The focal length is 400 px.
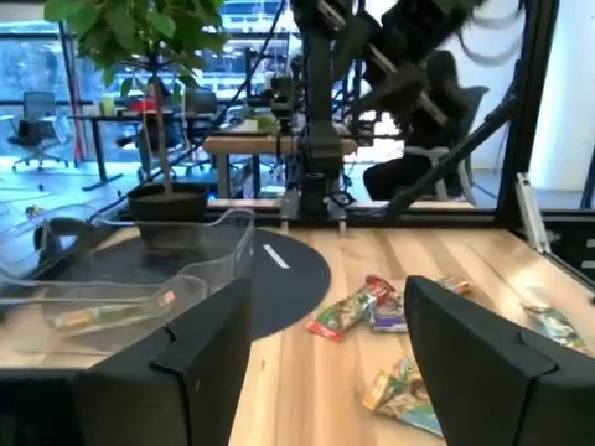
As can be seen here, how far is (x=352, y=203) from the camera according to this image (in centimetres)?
83.6

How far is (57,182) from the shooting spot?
14.524 ft

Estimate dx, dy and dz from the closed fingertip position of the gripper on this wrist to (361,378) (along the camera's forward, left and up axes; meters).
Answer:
(0.255, -0.049, -0.122)

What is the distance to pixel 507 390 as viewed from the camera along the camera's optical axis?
62 millimetres

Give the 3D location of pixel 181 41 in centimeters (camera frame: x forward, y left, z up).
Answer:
(54.6, 15.8, 24.7)

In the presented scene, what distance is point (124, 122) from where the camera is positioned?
425.1 centimetres

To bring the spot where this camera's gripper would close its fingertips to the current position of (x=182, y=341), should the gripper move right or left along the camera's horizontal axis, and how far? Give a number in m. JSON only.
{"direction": "left", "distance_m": 0.029}

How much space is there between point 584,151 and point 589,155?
0.067 m

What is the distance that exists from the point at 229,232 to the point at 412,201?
0.378 metres

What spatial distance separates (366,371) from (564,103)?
465.8cm

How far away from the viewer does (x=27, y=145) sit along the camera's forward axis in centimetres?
466.4

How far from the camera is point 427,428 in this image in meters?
0.302

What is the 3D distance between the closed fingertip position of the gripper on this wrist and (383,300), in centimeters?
38.1

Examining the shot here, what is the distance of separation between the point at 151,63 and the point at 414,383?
526mm

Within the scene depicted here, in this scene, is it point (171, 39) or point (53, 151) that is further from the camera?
point (53, 151)

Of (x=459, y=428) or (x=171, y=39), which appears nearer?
(x=459, y=428)

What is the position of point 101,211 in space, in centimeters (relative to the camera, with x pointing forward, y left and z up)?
(65.0, 32.1, 1.9)

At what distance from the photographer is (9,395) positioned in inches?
1.35

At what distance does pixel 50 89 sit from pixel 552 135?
18.168ft

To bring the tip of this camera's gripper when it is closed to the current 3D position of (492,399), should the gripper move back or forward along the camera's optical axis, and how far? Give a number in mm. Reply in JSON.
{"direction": "back", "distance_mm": 43}

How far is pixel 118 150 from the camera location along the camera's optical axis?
15.641 ft

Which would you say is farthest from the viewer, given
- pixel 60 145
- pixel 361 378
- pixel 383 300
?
pixel 60 145

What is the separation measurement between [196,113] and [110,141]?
5.331ft

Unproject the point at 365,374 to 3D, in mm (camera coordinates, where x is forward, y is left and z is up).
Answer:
(370, -62, -141)

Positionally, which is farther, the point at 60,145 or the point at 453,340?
the point at 60,145

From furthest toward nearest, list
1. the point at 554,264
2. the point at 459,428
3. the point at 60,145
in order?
1. the point at 60,145
2. the point at 554,264
3. the point at 459,428

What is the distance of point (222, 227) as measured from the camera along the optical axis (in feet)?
1.817
